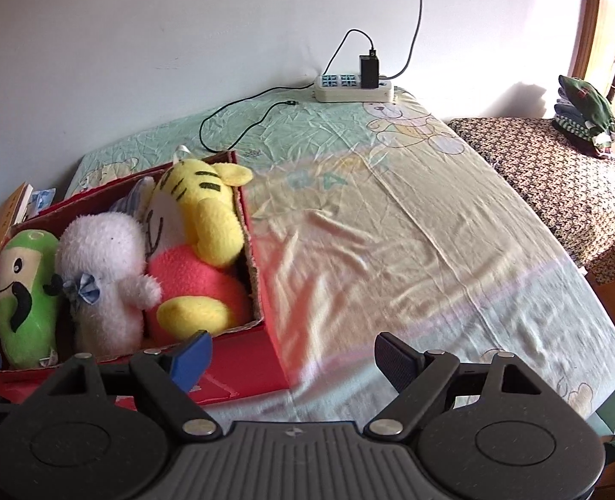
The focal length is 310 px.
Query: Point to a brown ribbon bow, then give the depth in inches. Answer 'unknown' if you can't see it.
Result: unknown
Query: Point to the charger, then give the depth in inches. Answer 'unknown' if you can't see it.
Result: column 370, row 71, 22.1in
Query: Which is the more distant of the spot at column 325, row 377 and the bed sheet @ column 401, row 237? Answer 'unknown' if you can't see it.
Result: The bed sheet @ column 401, row 237.
